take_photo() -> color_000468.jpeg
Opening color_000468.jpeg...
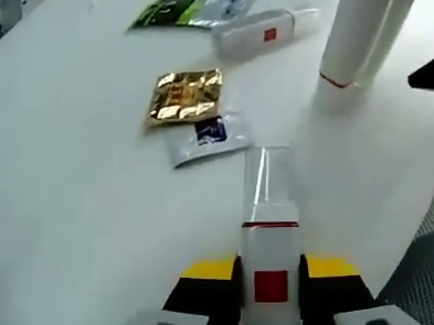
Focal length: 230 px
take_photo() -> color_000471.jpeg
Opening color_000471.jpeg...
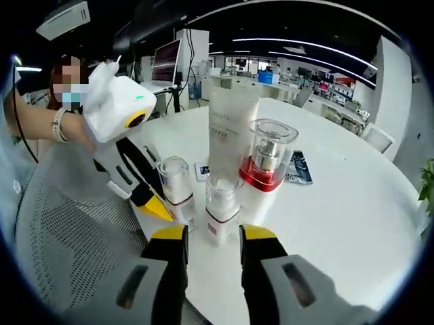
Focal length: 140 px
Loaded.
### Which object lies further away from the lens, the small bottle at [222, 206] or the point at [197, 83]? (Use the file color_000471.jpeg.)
the point at [197, 83]

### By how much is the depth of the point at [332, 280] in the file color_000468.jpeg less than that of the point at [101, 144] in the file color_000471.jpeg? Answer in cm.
4.3 centimetres

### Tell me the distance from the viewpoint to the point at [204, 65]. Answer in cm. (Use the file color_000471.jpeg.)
approx. 314.8 centimetres

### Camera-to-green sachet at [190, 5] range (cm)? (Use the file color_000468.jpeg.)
approx. 26.5 centimetres

